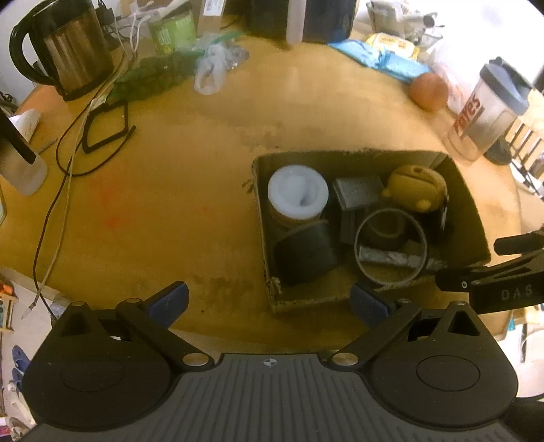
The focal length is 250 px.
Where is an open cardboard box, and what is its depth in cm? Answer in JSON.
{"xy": [469, 218], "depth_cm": 21.3}
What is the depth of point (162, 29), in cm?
35.0
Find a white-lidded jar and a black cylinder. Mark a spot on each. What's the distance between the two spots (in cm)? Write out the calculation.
White-lidded jar: pixel (297, 195), depth ≈ 21.6 cm
Black cylinder: pixel (306, 258), depth ≈ 20.8 cm
Difference in the image plane ≈ 5.4 cm
Depth difference = 21.6 − 20.8 = 0.8 cm
Straight-line distance = √(difference in the image plane² + depth difference²) = √(5.4² + 0.8²) = 5.5 cm
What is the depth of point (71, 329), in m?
0.07
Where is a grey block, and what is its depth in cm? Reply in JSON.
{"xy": [357, 191], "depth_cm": 24.1}
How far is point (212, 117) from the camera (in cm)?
34.0
